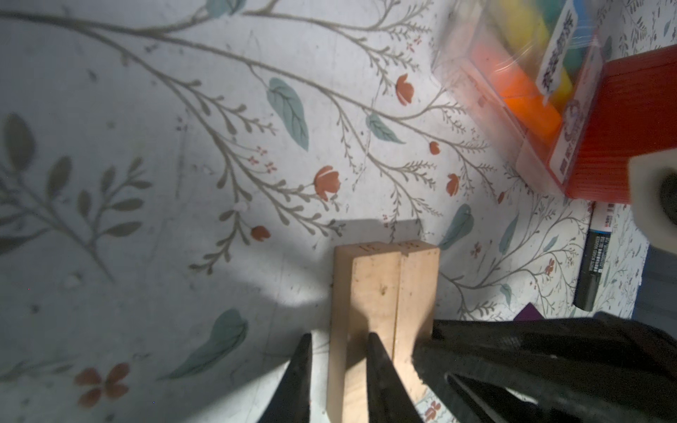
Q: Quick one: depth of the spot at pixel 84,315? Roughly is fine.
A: Approximately 6cm.
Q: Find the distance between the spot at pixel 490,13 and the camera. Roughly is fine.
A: 11cm or so.
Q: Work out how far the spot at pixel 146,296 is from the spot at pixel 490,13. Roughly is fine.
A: Straight line: 17cm.
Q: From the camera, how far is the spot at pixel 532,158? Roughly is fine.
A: Approximately 15cm.
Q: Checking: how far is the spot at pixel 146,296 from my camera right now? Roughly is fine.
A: Approximately 7cm.
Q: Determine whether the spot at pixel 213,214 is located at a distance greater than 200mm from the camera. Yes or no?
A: no
